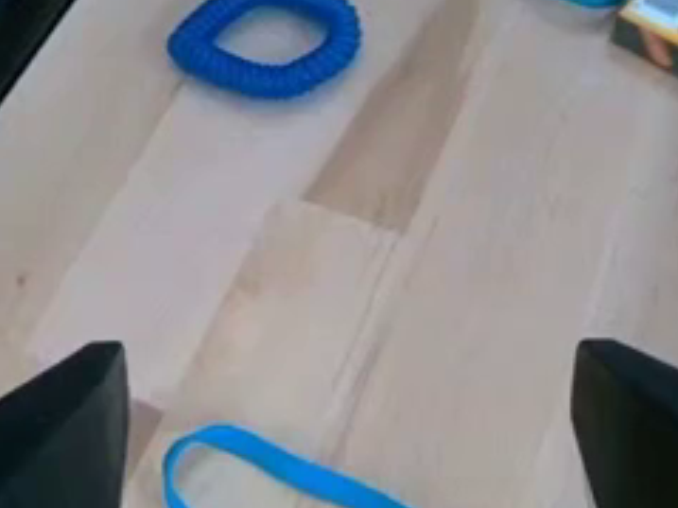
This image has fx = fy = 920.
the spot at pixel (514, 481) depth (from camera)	22 centimetres.
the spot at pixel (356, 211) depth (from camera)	26 centimetres.
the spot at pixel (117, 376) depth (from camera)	10 centimetres.
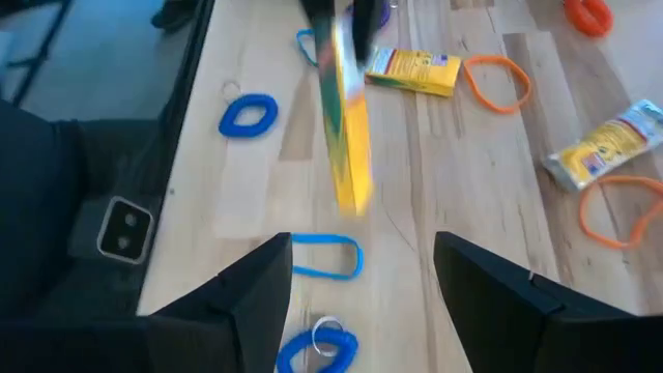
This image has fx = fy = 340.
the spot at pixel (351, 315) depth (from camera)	24 centimetres.
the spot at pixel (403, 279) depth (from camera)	25 centimetres.
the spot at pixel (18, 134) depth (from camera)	50 centimetres.
